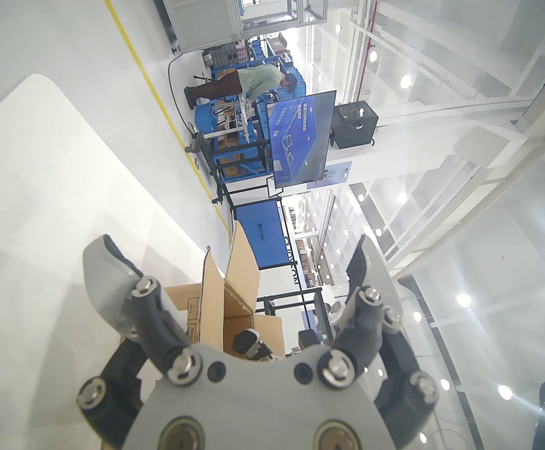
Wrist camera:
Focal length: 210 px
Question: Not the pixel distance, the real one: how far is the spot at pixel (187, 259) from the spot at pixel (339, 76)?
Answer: 5.91 m

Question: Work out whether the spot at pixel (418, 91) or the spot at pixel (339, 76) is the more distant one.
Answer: The spot at pixel (339, 76)

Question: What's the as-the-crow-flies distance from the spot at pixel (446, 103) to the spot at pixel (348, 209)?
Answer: 2.95 m

